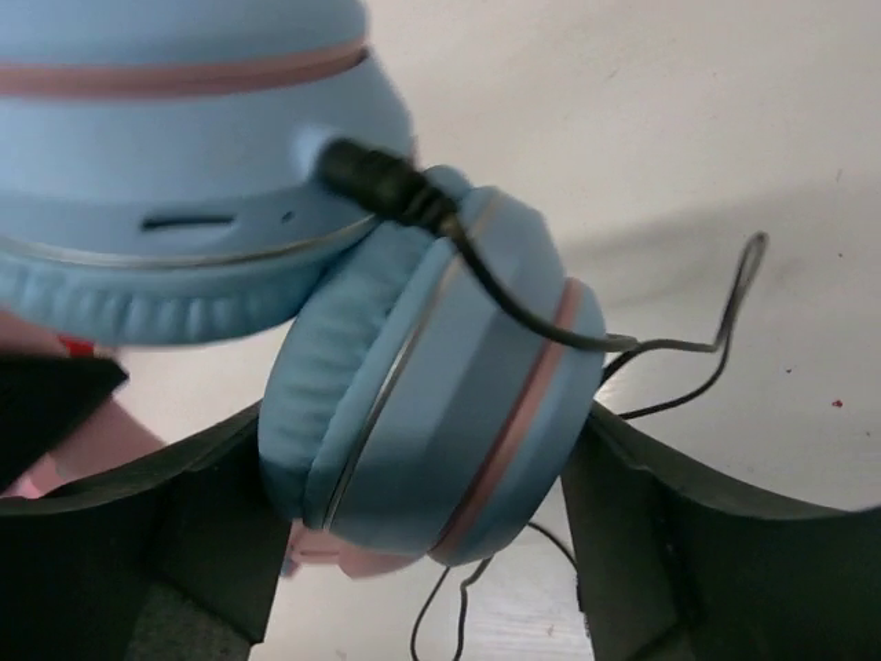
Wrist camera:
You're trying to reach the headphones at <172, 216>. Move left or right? left
